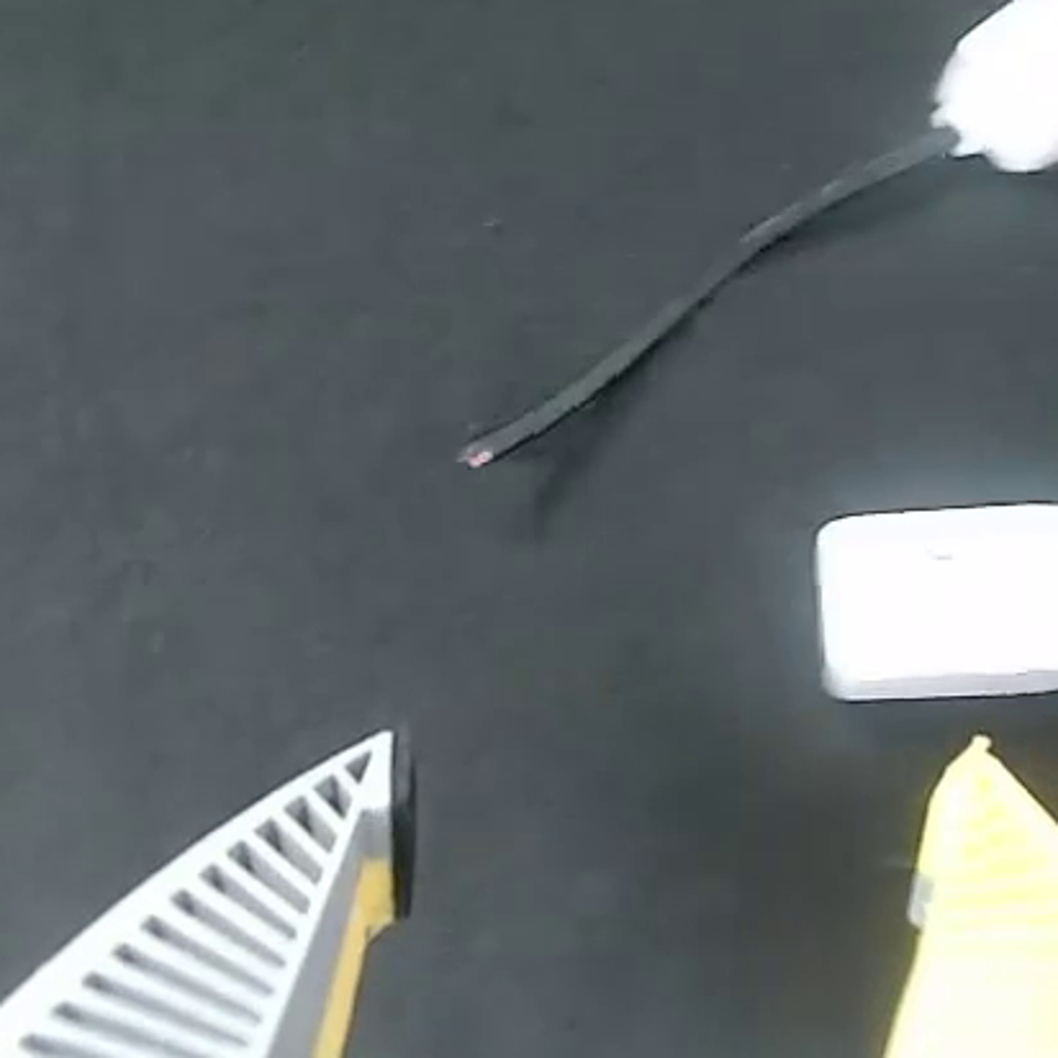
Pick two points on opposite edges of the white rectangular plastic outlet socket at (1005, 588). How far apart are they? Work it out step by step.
Physical span ≈ 3.0 cm
Edges: (1001, 505), (1012, 693)
Span in the image = √((1012 - 1001)² + (693 - 505)²) = 188 px
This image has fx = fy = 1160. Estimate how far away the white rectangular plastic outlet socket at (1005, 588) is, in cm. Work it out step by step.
Depth = focal length × physical span / span in the image = 1160 × 3.0 / 188 = 18.5 cm
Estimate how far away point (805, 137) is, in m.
0.235
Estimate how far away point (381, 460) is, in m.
0.218
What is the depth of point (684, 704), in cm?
20.1
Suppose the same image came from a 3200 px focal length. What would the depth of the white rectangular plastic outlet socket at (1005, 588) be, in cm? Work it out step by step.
Depth = focal length × physical span / span in the image = 3200 × 3.0 / 188 = 51.1 cm
